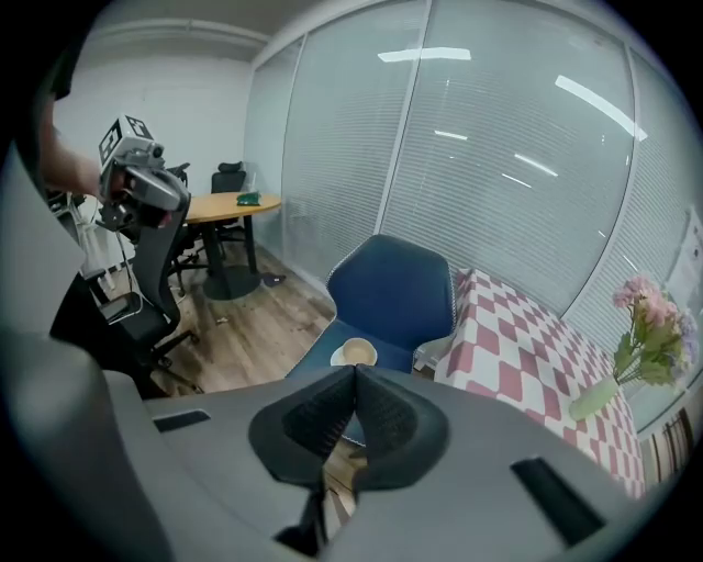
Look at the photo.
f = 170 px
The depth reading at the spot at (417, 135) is 0.651 m.
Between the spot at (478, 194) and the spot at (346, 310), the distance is 0.796 m.
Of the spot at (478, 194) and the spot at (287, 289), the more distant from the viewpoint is the spot at (287, 289).
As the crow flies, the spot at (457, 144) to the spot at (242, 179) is 2.389 m.
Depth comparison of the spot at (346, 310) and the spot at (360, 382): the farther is the spot at (346, 310).
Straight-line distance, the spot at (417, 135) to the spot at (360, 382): 1.032 m.
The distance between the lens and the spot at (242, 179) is 1.723 m.
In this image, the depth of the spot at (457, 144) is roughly 0.571 m.
